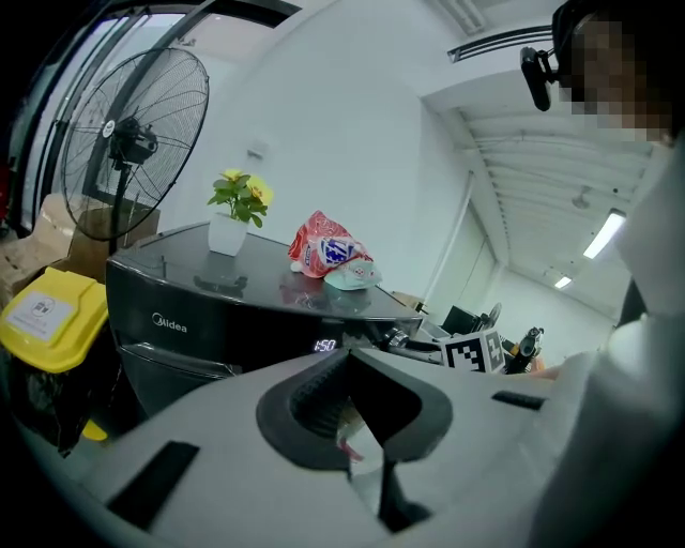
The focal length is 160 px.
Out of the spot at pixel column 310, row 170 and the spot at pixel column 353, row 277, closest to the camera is the spot at pixel column 353, row 277.
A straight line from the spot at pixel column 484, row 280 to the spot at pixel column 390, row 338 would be 469.0 centimeters long.
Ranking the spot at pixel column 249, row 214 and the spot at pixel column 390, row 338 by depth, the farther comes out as the spot at pixel column 390, row 338.
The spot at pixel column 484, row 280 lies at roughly 341.8 centimeters from the camera.
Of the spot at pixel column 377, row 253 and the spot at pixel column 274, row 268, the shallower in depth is the spot at pixel column 274, row 268.
